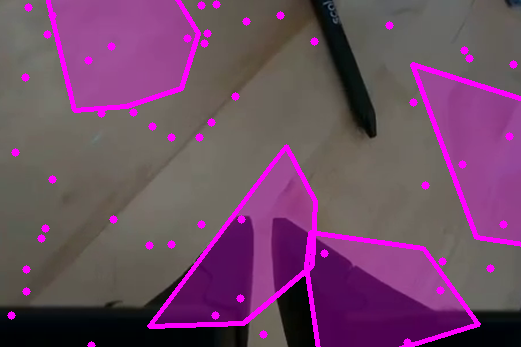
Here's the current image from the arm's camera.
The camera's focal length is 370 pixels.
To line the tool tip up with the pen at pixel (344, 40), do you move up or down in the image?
up

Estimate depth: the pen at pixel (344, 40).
202 millimeters

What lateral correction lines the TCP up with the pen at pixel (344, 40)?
51 millimeters right

